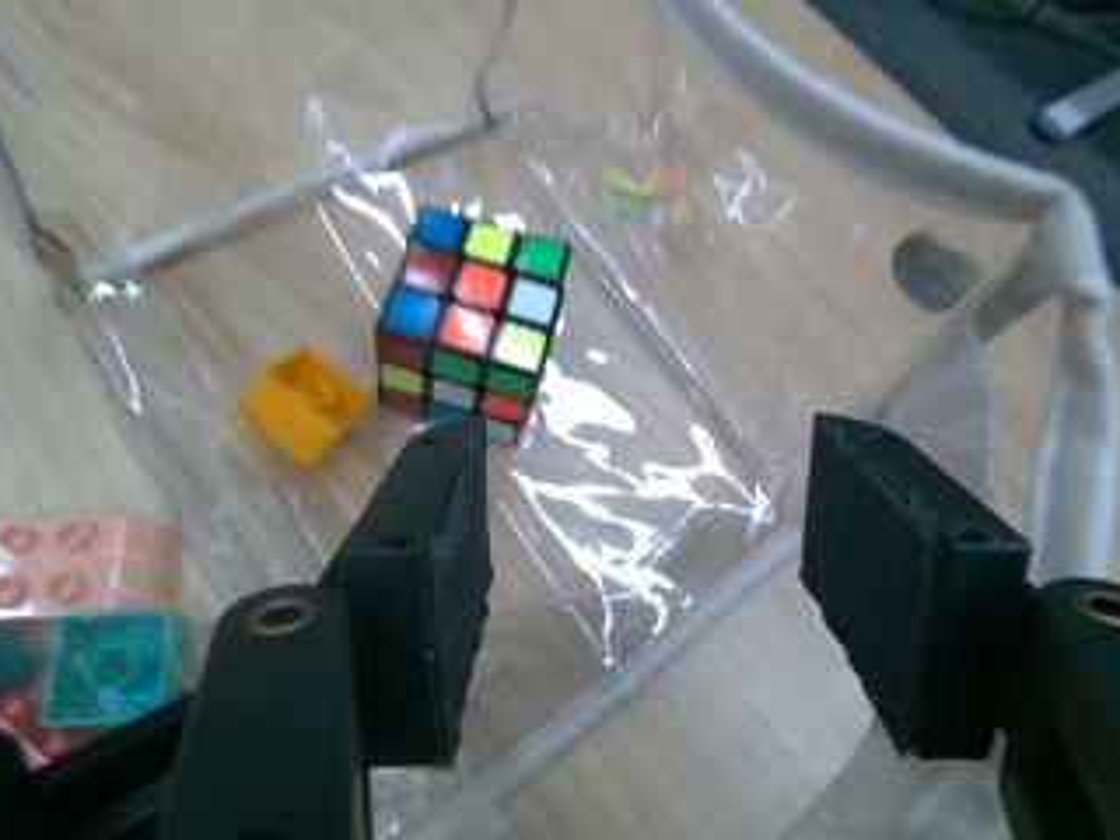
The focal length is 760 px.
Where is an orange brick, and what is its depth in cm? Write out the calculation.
Pixel: (302, 411)
Opposite edges: (266, 371), (342, 437)
Apparent size = √((342 − 266)² + (437 − 371)²) = 101 px
Actual size ≈ 3.5 cm
Depth = focal length × actual size / apparent size = 760 × 3.5 / 101 = 26.3 cm
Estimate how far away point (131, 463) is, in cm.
26.7
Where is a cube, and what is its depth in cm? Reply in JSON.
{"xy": [470, 323], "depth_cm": 24.8}
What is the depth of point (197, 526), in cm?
26.1
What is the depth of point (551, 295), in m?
0.26
